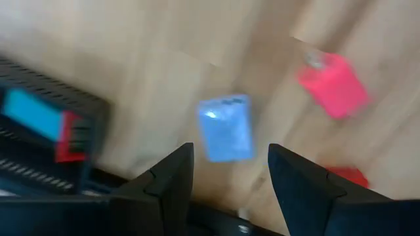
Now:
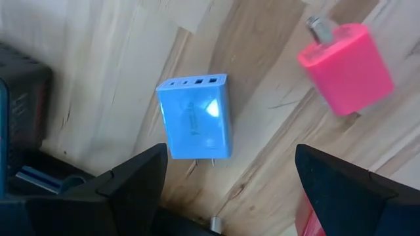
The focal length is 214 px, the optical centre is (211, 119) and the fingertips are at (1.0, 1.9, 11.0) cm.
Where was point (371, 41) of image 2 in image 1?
[349, 69]
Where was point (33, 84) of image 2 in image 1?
[98, 115]
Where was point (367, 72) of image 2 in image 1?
[349, 88]
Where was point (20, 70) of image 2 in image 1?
[93, 107]
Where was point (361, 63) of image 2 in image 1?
[344, 83]
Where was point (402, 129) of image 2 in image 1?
[382, 123]
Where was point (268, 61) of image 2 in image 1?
[275, 82]
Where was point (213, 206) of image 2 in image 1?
[240, 198]
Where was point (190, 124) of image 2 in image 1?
[223, 134]
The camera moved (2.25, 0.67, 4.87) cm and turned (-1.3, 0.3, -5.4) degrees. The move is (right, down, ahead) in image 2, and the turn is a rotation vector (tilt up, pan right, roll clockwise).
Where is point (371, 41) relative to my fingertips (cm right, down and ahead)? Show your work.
In image 1: (349, 69)
Lens distortion: small
Corrected for the turn = (349, 69) rotated by (1.3, -0.3, 5.4) degrees = (352, 77)
Shift in y = 77 - 41 = 36 px
Pixels from centre = 77 - 119 = -42 px
Depth = (focal length * move down - pixels from centre * move ahead) / shift = (214 * 0.67 - (-42) * 4.87) / 36 = (143.38 - (-204.54)) / 36 = 347.92 / 36 = 9.7 cm
Right of the camera ~ 7.4 cm
Down from the camera ~ -3.6 cm
Offset = (right, down, depth) - fingertips = (7.4, -3.6, 9.7) - (1.0, 1.9, 11.0) = (6.4, -5.5, -1.3) cm
Between the fingers? no
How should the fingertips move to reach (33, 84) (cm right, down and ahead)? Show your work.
In image 1: (98, 115)
Lens distortion: small
Corrected for the turn = (98, 115) rotated by (1.3, -0.3, 5.4) degrees = (98, 99)
Shift in x = 98 - 33 = 65 px
Pixels from centre = 98 - 211 = -113 px
Depth = (focal length * move right - pixels from centre * move ahead) / shift = (214 * 2.25 - (-113) * 4.87) / 65 = (481.5 - (-550.31)) / 65 = 1031.81 / 65 = 15.9 cm
Right of the camera ~ -13.5 cm
Down from the camera ~ -2.7 cm
Offset = (right, down, depth) - fingertips = (-13.5, -2.7, 15.9) - (1.0, 1.9, 11.0) = (-14.5, -4.6, 4.9) cm
Between the fingers? no
